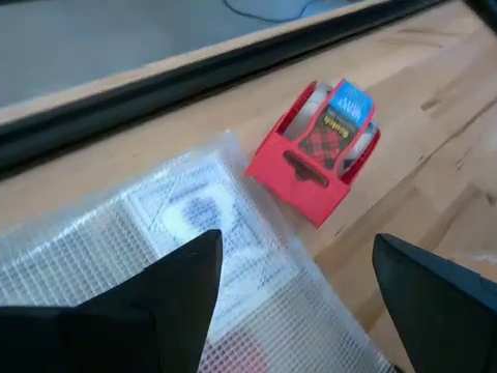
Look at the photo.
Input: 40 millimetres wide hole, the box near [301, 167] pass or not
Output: No
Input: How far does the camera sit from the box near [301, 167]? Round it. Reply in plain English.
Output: The box near [301, 167] appears at a camera distance of 0.20 metres.
